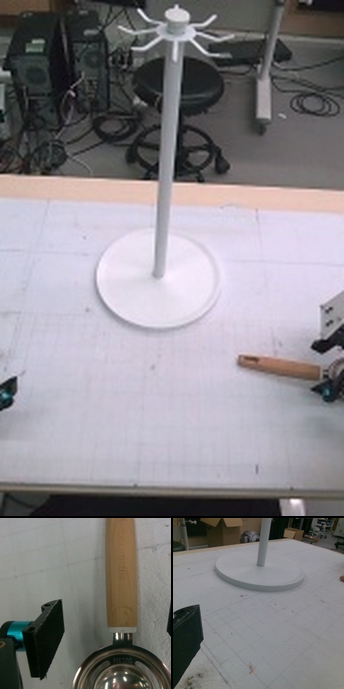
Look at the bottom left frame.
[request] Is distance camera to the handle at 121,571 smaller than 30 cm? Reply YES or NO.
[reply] YES
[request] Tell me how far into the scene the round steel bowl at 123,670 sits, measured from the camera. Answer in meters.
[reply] Maybe 0.083 m.
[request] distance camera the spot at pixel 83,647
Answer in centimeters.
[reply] 12.4 cm, roughly.
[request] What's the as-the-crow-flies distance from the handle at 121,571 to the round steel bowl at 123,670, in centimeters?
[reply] 6.4 cm or so.
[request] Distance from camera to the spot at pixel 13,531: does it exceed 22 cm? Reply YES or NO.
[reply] NO
